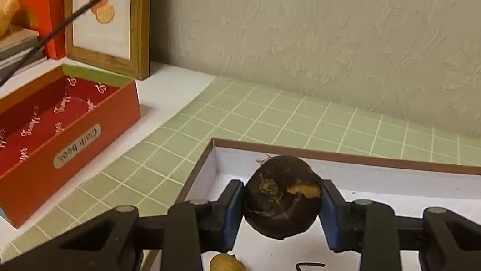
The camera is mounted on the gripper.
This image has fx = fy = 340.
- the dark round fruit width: 3.3 centimetres
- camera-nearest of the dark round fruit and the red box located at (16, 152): The dark round fruit
